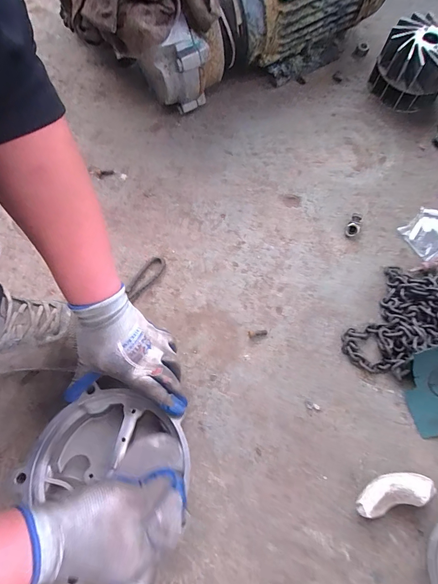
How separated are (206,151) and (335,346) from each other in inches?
17.33

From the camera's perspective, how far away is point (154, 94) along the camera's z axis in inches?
25.21

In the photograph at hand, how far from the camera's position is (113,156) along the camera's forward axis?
626 mm

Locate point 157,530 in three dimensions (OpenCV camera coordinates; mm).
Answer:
(-62, 236, 313)

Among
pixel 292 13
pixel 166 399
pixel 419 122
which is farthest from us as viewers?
pixel 419 122

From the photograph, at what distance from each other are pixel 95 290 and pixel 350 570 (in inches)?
19.28

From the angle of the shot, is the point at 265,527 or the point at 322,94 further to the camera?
the point at 322,94

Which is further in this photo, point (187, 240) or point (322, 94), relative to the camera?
point (322, 94)

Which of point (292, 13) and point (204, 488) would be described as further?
point (292, 13)

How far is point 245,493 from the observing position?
0.45 metres

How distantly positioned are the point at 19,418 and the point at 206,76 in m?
0.65

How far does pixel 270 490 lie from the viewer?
451 mm

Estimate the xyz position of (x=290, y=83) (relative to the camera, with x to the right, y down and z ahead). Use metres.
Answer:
(0.149, -0.436, 0.670)

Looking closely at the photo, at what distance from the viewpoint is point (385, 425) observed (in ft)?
1.57

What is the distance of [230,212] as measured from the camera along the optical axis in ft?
1.92

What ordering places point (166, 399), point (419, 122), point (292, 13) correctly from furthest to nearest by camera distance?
point (419, 122) > point (292, 13) > point (166, 399)

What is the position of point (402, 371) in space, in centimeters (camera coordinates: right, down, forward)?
(27.7, 12.0, 48.5)

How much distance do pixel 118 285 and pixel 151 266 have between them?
0.563 ft

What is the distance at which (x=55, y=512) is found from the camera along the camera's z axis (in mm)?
274

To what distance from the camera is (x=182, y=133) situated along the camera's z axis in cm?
63.6

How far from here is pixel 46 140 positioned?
28.2 centimetres

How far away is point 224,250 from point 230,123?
0.913 feet

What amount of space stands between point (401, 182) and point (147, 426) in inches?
24.66
